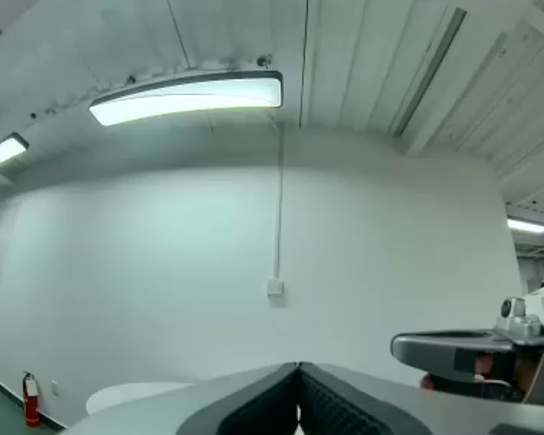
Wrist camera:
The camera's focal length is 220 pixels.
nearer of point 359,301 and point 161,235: Point 359,301
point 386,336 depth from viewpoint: 1.04 m
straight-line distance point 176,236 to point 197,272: 0.31 m
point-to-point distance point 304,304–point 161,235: 1.06 m
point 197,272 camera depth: 1.30 m
